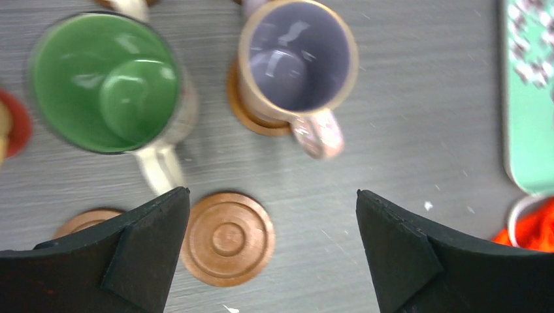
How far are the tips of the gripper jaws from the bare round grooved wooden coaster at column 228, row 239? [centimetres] 19.8 centimetres.
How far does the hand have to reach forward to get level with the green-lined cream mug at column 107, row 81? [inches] 6.2 inches.
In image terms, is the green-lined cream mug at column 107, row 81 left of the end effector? Yes.
